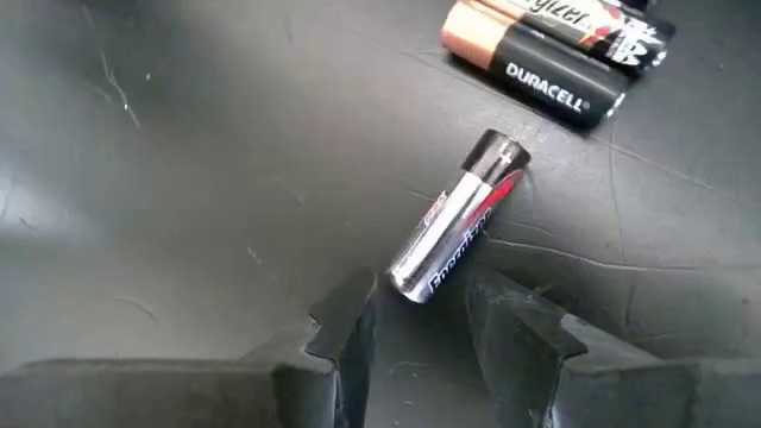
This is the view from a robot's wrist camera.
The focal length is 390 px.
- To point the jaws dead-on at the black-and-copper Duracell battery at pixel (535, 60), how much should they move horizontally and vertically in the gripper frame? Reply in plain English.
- The alignment correction needed for the black-and-copper Duracell battery at pixel (535, 60) in the end effector's frame is 3 cm to the right and 6 cm up.
